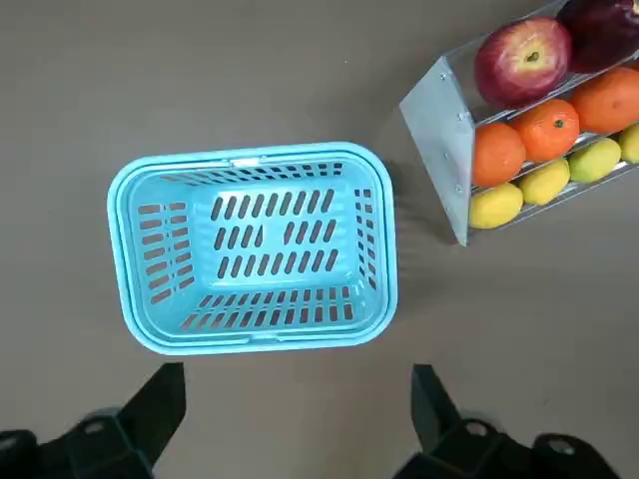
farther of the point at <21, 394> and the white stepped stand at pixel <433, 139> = point at <21, 394>
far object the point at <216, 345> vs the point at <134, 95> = point at <134, 95>
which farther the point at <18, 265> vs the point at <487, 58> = point at <18, 265>
